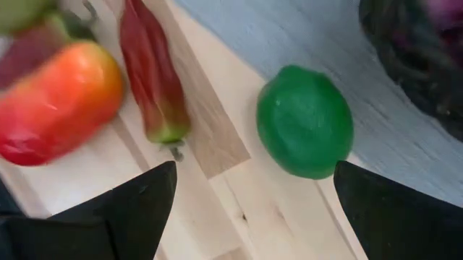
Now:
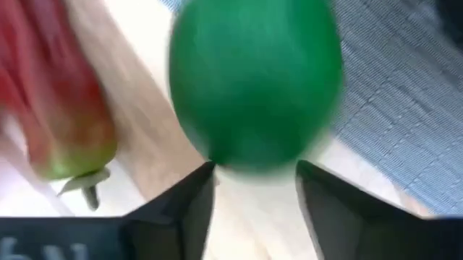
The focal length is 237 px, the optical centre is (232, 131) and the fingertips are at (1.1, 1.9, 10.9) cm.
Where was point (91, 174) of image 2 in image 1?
[174, 142]
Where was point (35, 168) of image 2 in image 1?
[148, 135]
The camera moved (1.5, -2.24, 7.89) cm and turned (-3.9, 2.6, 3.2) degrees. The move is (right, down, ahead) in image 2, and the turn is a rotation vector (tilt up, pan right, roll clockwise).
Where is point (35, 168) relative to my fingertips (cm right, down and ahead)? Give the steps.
In image 1: (148, 135)
Lens distortion: small
Without the rotation = (148, 135) rotated by (3.9, -2.6, -3.2) degrees = (136, 124)
Disparity in x = 136 - 35 = 101 px
Pixels from centre = 136 - 232 = -96 px
Depth = (focal length · move right - pixels from centre · move ahead) / disparity = (237 · 1.5 - (-96) · 7.89) / 101 = (355.5 - (-757.44)) / 101 = 1112.94 / 101 = 11.0 cm
Right of the camera ≈ -9.3 cm
Down from the camera ≈ 1.8 cm
From the fingertips = (right, down, depth) - fingertips = (-9.3, 1.8, 11.0) - (1.1, 1.9, 10.9) = (-10.4, -0.1, 0.1) cm
Between the fingers? no
